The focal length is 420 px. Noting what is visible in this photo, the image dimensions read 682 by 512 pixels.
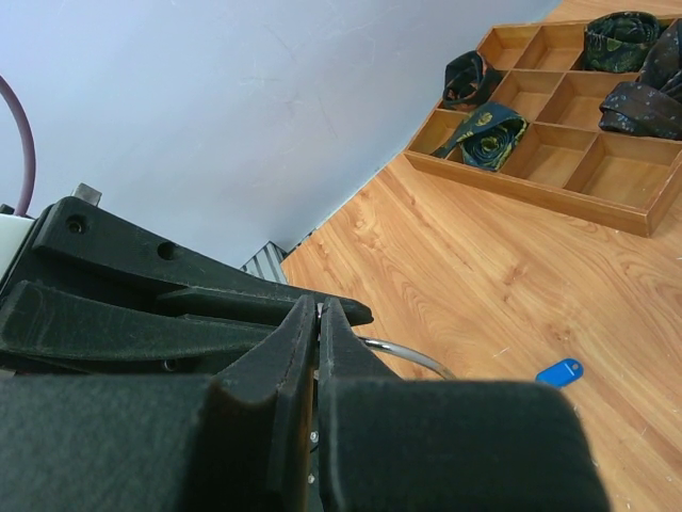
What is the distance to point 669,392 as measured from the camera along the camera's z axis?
37.0 cm

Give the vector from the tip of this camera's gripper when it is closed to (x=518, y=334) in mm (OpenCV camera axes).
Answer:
(212, 73, 321)

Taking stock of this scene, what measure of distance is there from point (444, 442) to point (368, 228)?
66.4cm

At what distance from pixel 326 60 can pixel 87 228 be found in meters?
0.592

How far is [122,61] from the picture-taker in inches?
21.97

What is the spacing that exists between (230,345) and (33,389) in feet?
0.383

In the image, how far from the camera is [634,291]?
1.384ft

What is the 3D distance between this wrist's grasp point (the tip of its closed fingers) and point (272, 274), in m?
0.644

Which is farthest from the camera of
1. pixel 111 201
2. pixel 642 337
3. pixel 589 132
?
pixel 111 201

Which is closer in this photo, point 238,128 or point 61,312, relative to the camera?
point 61,312

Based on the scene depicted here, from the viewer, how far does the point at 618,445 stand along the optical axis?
37.3cm

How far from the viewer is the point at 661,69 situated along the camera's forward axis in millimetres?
439

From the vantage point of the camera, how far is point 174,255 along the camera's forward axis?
0.521 feet

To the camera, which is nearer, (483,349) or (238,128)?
(483,349)

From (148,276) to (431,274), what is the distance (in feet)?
1.549

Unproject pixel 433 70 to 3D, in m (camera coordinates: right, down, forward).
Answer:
(0.169, -0.323, 0.731)

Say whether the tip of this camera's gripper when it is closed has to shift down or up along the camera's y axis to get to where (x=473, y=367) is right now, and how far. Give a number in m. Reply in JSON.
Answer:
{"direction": "down", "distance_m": 0.114}

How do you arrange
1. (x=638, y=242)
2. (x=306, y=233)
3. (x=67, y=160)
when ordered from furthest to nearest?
(x=306, y=233)
(x=67, y=160)
(x=638, y=242)

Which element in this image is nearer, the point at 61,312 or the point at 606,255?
the point at 61,312

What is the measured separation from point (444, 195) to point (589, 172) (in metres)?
0.195

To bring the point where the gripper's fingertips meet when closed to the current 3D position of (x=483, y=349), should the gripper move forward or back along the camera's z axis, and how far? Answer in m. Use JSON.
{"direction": "forward", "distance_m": 0.337}

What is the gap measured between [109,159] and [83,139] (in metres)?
0.043

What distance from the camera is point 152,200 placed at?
2.274 feet

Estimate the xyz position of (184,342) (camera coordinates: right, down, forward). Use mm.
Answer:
(-53, 31, 144)

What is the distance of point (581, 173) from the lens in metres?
0.484

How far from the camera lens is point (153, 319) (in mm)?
144

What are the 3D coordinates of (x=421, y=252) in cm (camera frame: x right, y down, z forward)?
(12.2, -0.1, 60.4)
